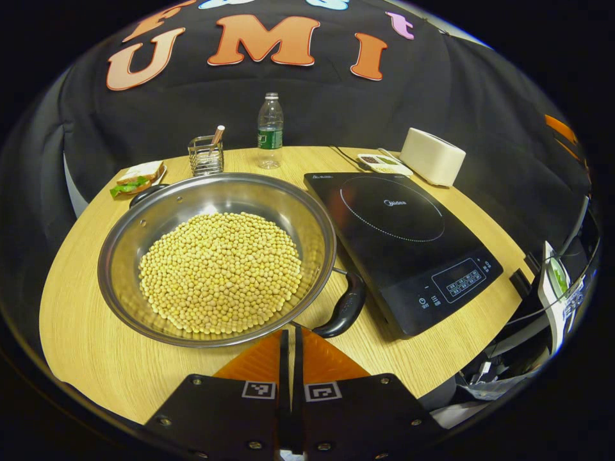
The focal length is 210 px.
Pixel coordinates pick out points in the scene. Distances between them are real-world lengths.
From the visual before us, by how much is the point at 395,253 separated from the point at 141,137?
0.902 m

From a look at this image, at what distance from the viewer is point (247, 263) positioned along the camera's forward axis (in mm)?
235

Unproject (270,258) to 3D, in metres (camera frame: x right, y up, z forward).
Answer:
(-0.045, -0.039, 0.244)

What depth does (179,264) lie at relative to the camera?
215 millimetres

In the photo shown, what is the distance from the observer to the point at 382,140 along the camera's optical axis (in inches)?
33.19

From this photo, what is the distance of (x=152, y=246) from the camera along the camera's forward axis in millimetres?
221

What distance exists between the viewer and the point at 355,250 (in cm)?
24.5

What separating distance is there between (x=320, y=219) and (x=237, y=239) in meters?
0.115

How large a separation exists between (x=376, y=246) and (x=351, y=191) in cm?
14.3

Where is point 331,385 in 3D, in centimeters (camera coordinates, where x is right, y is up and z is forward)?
(1.3, -7.7, 6.6)

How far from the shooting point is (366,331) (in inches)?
7.91

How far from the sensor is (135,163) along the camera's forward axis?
22.66 inches

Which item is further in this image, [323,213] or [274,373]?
[323,213]

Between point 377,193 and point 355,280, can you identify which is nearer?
point 355,280

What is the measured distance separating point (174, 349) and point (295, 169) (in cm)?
51.4

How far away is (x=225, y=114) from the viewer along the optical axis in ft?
1.891

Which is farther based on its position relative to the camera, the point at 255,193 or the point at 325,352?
the point at 255,193
